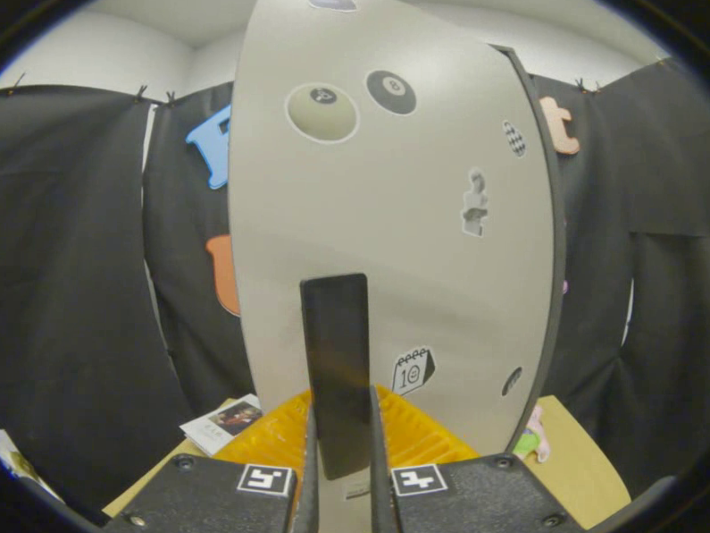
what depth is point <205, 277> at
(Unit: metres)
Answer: approximately 0.88 m
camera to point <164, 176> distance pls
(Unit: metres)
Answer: approximately 0.85 m
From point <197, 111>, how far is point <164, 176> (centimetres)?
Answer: approximately 33 cm
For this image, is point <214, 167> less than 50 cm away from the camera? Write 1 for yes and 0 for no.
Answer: 0
